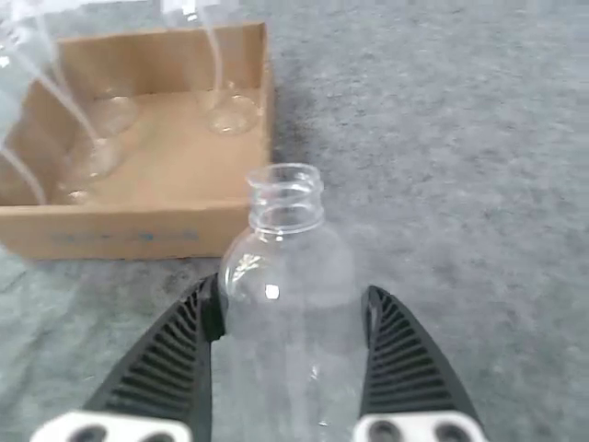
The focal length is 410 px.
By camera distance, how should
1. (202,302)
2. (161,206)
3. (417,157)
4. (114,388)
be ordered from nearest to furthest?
(114,388) → (202,302) → (161,206) → (417,157)

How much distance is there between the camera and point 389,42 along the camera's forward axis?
1.077ft

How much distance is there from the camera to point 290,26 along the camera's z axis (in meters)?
0.354

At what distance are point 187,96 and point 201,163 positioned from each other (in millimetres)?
69

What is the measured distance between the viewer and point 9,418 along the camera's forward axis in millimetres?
209

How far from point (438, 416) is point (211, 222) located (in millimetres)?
147

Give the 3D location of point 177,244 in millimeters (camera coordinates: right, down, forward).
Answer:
(-68, 12, 225)

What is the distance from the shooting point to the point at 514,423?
0.608 feet

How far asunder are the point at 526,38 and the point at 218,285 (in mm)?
311

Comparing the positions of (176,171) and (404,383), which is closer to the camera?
(404,383)

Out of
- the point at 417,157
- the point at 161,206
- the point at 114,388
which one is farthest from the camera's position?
the point at 417,157

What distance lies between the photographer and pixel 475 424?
0.253 ft

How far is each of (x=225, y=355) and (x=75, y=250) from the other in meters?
0.112

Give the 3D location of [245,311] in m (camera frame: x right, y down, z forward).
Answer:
(-0.017, 0.027, 0.124)

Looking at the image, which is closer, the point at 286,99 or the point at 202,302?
the point at 202,302

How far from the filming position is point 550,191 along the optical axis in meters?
0.245

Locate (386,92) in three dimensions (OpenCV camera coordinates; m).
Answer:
(0.060, -0.093, 0.300)

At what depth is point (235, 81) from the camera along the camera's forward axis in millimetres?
303

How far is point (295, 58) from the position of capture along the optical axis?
33.1 cm

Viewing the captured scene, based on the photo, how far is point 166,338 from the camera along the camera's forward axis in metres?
0.103

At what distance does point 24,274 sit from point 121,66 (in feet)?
0.518

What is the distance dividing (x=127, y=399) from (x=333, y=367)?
6.6 cm

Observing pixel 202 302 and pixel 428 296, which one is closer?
pixel 202 302
